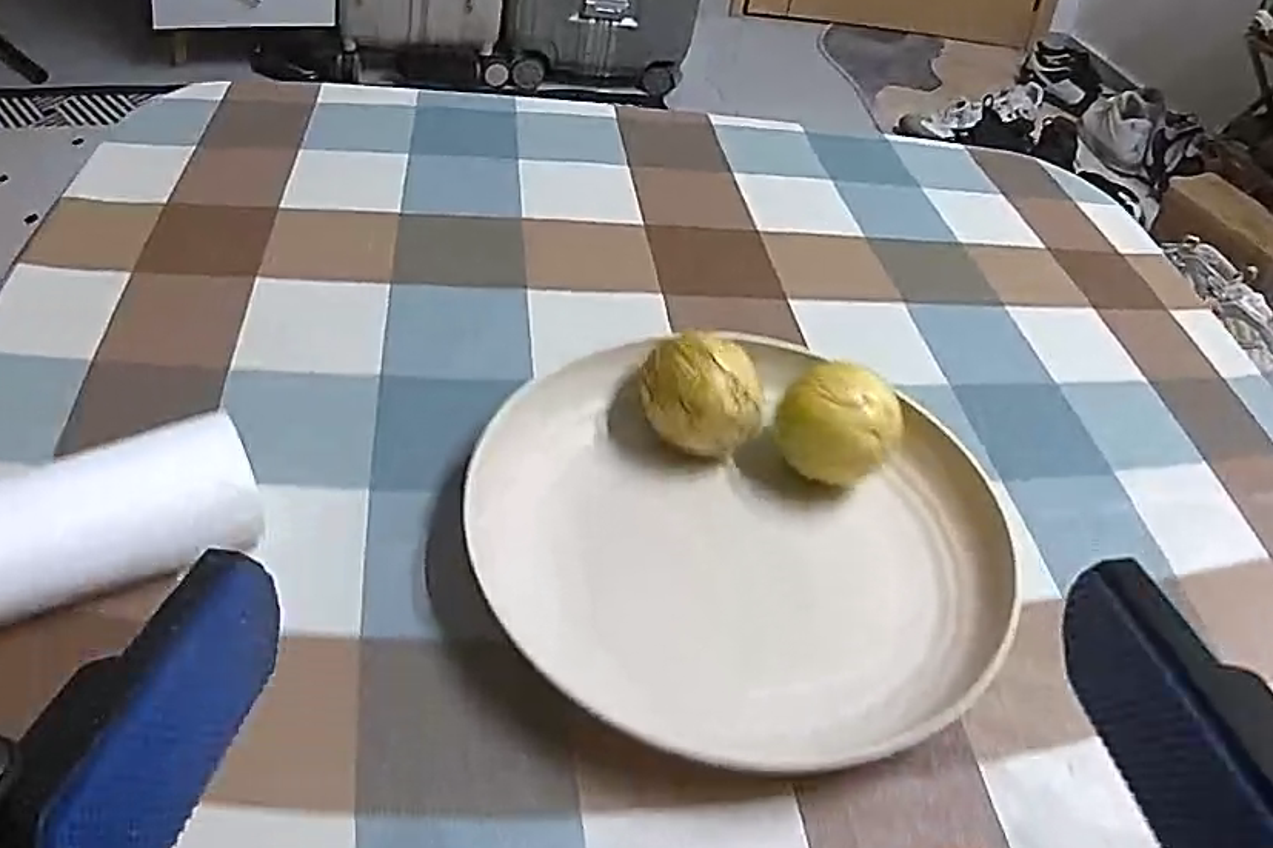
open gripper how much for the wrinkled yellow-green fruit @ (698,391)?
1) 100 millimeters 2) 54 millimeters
2)
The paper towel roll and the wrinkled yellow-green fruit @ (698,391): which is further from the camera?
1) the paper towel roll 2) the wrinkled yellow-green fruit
2)
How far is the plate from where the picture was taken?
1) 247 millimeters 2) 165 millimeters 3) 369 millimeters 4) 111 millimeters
3)
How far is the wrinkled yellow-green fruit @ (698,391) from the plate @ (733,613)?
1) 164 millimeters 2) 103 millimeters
2)
